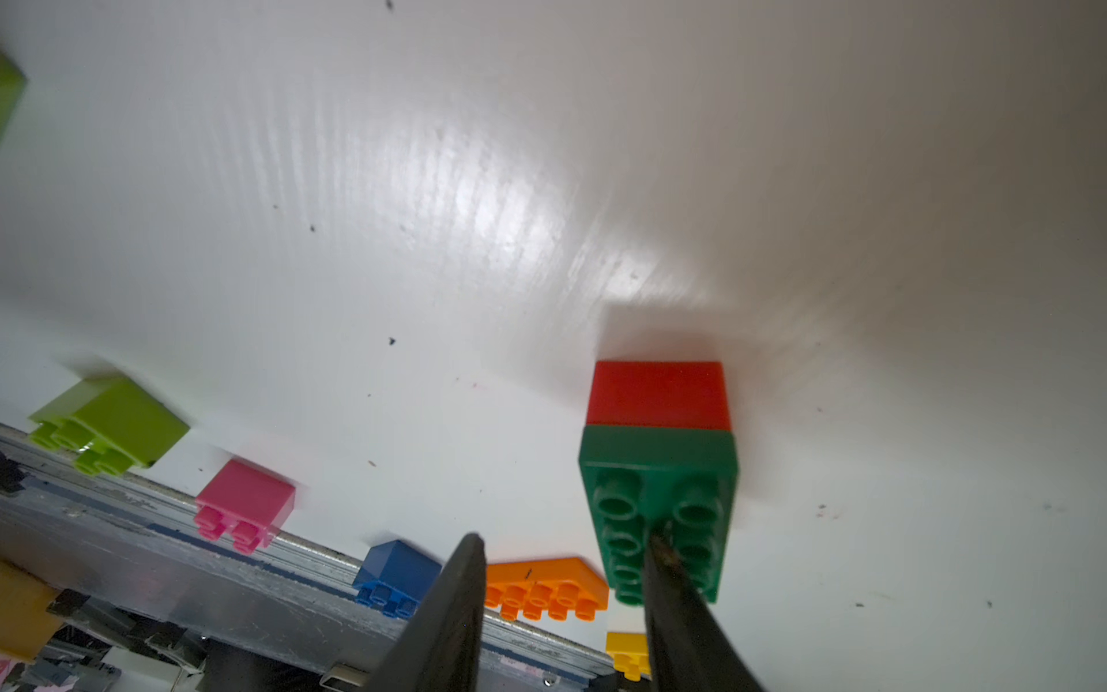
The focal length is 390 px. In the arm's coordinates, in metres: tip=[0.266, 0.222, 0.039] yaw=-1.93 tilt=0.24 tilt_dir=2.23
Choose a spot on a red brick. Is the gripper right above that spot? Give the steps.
Red brick: at (659, 392)
Where the gripper would land: (577, 434)
Gap right in the image: about 0.020 m
Gap up in the image: about 0.033 m
Image right, in the arm's axes = (cos(yaw), sin(yaw)) = (cos(-1.93), sin(-1.93)) = (-0.352, -0.936)
Image up, in the arm's axes = (-sin(yaw), cos(yaw)) = (0.936, -0.352)
Move = gap right * image right + gap up * image up = 0.020 * (-0.352, -0.936) + 0.033 * (0.936, -0.352) = (0.024, -0.030) m
Target = tip + move = (0.266, 0.222) + (0.024, -0.030) = (0.290, 0.192) m
Distance to move = sqrt(0.024^2 + (-0.030)^2) = 0.038 m
Lined up (within 0.02 m)? 0.038 >= 0.02, so no
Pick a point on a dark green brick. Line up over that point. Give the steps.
Dark green brick: at (659, 480)
Where the gripper would land: (577, 434)
Gap right in the image: about 0.020 m
Gap up in the image: about 0.028 m, ignoring height (the point only appears below the landing spot because of the viewpoint)
Image right, in the arm's axes = (cos(yaw), sin(yaw)) = (cos(-1.93), sin(-1.93)) = (-0.352, -0.936)
Image up, in the arm's axes = (-sin(yaw), cos(yaw)) = (0.936, -0.352)
Move = gap right * image right + gap up * image up = 0.020 * (-0.352, -0.936) + 0.028 * (0.936, -0.352) = (0.019, -0.029) m
Target = tip + move = (0.266, 0.222) + (0.019, -0.029) = (0.285, 0.193) m
Distance to move = sqrt(0.019^2 + (-0.029)^2) = 0.035 m
Lined up before moving (within 0.02 m)? 0.035 >= 0.02, so no
